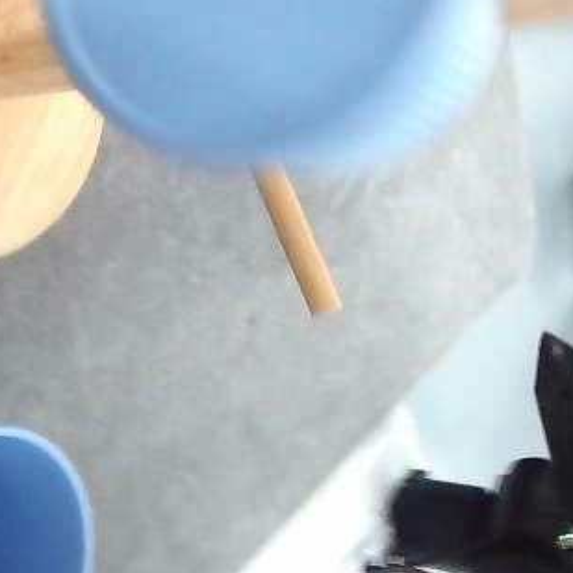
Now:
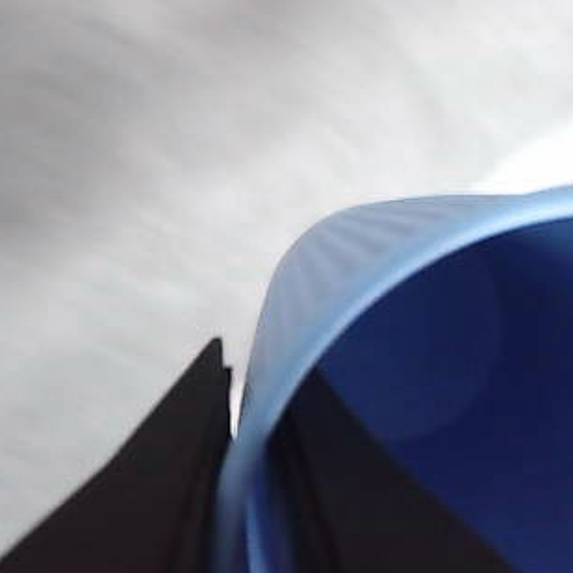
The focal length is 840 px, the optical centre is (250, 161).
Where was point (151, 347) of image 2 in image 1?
out of view
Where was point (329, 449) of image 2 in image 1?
on the gripper
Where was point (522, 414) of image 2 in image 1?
out of view
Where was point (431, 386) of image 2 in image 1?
out of view
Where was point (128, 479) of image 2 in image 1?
on the gripper
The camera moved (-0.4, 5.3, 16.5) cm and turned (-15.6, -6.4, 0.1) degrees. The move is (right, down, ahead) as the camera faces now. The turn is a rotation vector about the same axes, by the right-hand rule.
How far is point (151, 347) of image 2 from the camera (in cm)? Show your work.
Match in image 1: out of view, so can't triangulate
Depth by eye ≈ 27.0 cm
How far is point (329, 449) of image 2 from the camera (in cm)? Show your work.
Match in image 1: it moves with the camera, so can't triangulate
Depth by eye ≈ 9.0 cm
